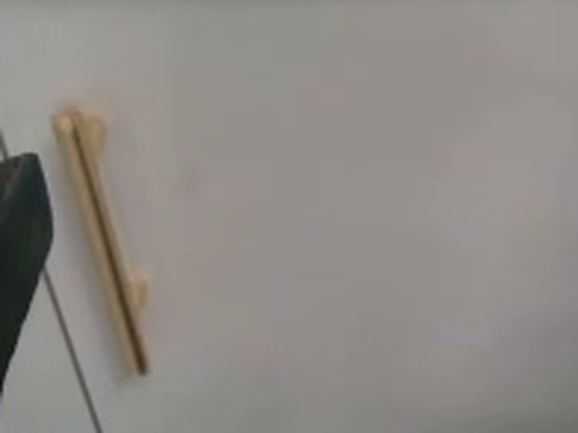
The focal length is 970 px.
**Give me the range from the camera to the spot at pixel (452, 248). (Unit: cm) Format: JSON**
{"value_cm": 38.3}

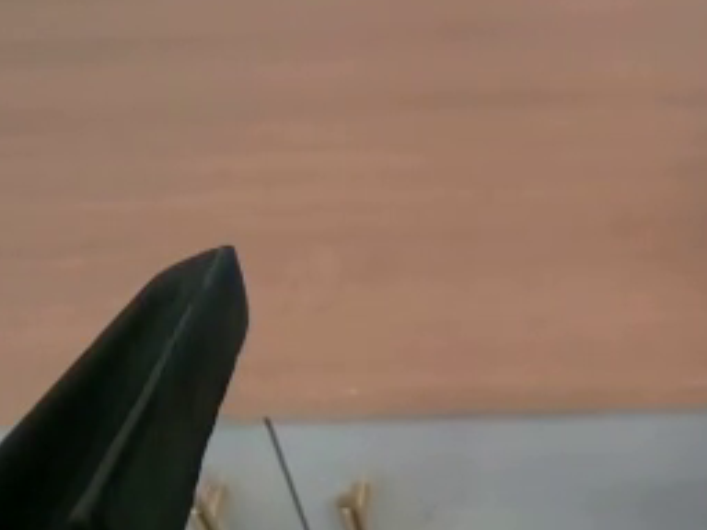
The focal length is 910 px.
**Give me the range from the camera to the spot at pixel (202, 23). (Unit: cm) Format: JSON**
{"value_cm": 73.6}

